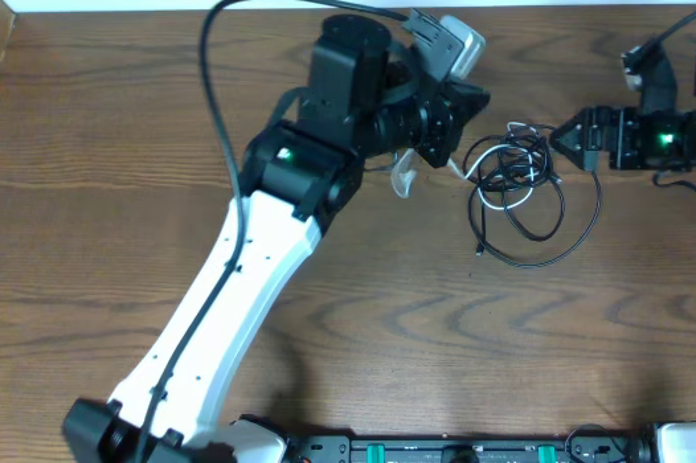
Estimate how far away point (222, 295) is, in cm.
42.6
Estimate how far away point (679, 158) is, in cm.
59.5
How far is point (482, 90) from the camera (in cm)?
62.5
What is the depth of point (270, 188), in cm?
45.5
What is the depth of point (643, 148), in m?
0.624
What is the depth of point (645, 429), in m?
0.716
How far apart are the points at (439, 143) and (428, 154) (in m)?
0.024
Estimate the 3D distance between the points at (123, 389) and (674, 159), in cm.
52.6
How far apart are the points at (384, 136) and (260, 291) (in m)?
0.185
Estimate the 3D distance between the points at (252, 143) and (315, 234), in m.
0.090
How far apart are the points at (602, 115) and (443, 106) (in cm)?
18.9
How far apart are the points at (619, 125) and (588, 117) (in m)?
0.033
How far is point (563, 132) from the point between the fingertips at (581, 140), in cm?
6.0
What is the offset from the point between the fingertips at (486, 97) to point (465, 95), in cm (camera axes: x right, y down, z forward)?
-2.8, 1.2, -6.5
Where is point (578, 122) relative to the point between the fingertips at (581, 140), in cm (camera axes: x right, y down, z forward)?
-2.5, -0.9, -7.9
